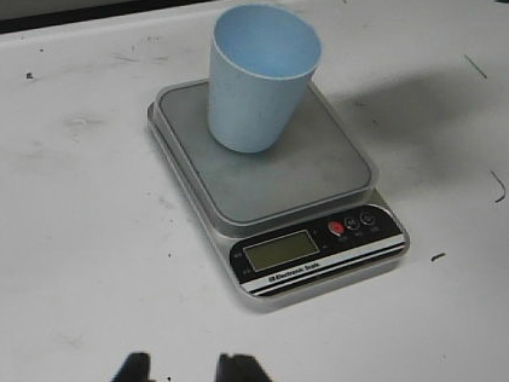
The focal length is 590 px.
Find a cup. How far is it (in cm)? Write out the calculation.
Pixel: (265, 50)
Edges: (209, 73), (307, 84)
Apparent size = √((307 - 209)² + (84 - 73)²) = 99 px
Actual size ≈ 6.6 cm
Depth = focal length × actual size / apparent size = 590 × 6.6 / 99 = 39.3 cm
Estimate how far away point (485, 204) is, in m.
0.511
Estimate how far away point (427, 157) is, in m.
0.534
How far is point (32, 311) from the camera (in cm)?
39.8
